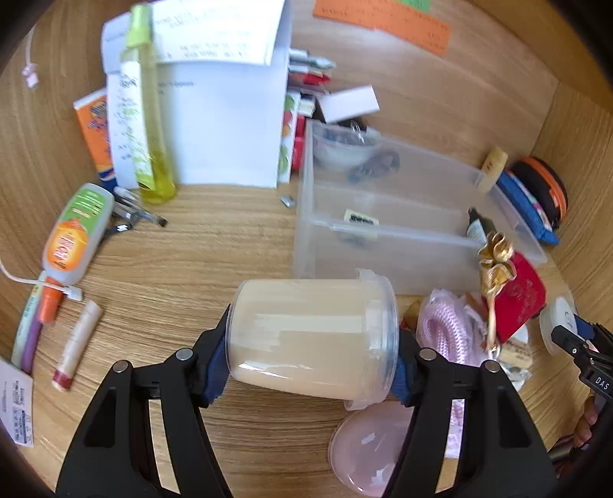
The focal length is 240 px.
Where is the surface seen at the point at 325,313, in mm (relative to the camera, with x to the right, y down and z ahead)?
(7, 25, 88)

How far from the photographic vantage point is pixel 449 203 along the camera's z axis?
0.965 feet

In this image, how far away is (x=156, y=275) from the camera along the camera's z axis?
6.55 inches

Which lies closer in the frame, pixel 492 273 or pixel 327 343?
pixel 327 343

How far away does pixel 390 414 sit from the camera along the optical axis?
0.11 metres

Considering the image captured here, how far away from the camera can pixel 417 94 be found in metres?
0.28

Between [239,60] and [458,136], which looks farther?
[458,136]

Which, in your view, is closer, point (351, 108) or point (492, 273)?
point (492, 273)

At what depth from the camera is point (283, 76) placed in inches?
6.62

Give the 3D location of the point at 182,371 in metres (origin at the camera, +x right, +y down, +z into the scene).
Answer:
(-0.043, 0.042, 0.065)

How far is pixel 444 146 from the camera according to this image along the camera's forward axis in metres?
0.35

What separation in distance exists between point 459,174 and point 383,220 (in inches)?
5.33

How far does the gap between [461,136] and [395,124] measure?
14.3 centimetres

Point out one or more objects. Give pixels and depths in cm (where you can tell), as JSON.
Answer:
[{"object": "clear divided bin", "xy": [386, 225]}, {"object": "pink lid", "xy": [367, 448], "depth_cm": 9.5}]

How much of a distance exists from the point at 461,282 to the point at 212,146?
281 millimetres

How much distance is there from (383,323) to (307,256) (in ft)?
0.23

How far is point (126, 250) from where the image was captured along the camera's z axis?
0.574 ft

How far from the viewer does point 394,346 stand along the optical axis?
0.261 feet
